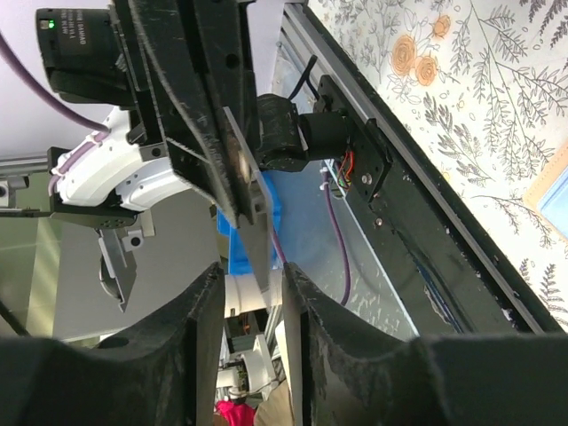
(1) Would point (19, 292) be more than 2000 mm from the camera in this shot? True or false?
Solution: True
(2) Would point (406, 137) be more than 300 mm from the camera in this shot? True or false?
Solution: True
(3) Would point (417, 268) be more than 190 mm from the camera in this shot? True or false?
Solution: True
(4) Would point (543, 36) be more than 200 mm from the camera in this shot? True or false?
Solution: True
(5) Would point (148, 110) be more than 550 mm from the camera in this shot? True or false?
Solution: False
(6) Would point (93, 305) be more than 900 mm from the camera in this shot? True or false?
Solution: True
